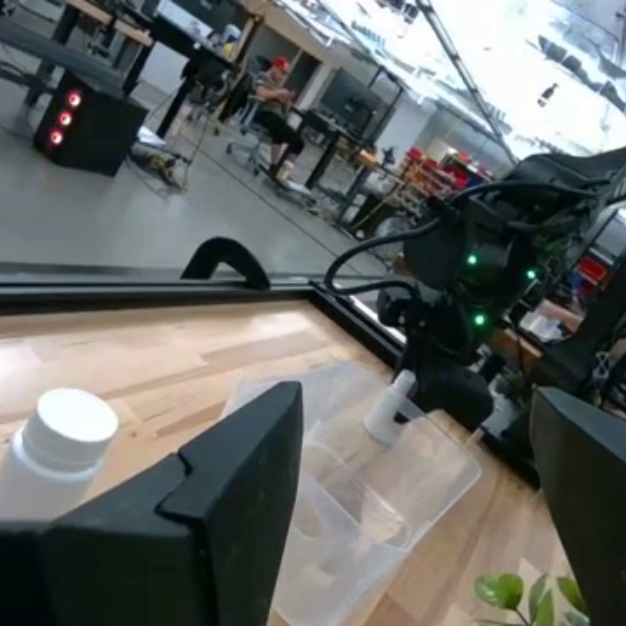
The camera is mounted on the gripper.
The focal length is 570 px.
fingers to the bottle @ [51, 466] how far
In centimetres, please. Format: JSON Answer: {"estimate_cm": 21}
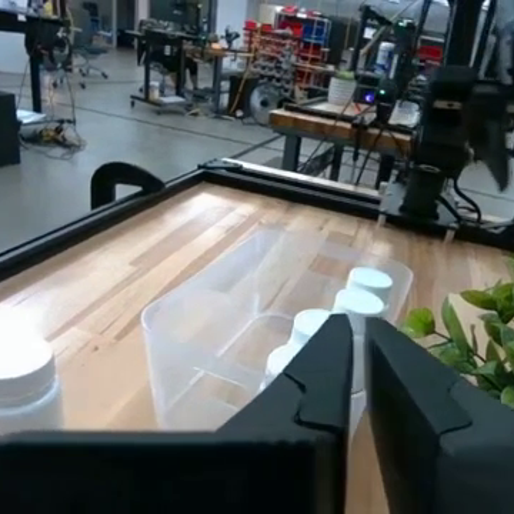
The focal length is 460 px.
fingers to the bottle @ [17, 400] how far
In centimetres, please. Format: JSON Answer: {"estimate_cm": 20}
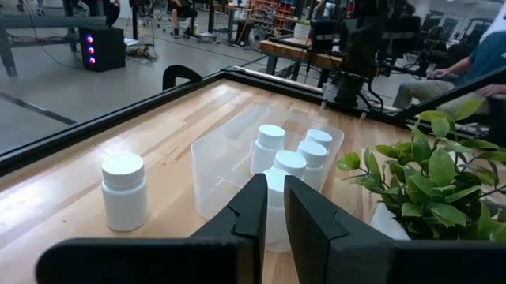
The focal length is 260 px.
fingers to the bottle @ [123, 184] how far
In centimetres, please. Format: JSON Answer: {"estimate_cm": 18}
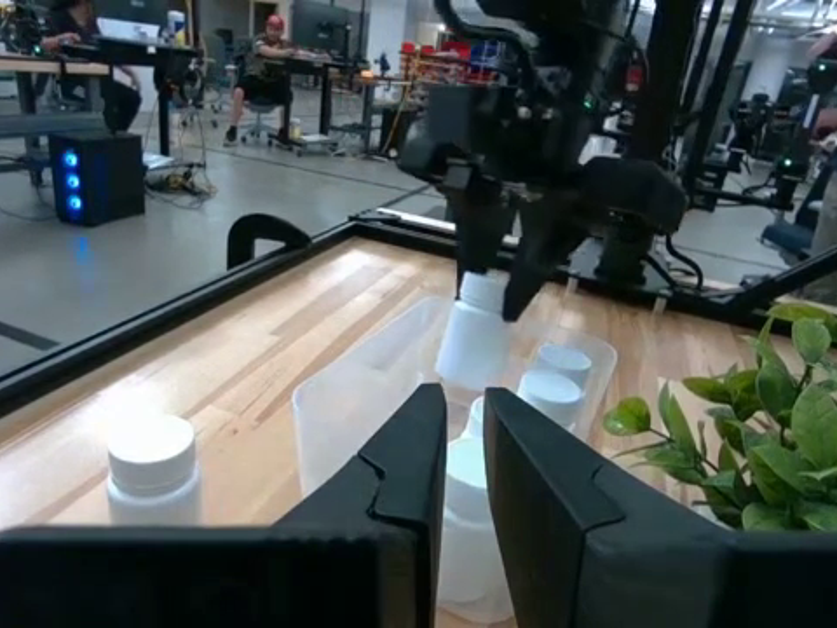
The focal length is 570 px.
fingers to the bottle @ [154, 454] how far
In centimetres, please. Format: JSON Answer: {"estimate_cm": 18}
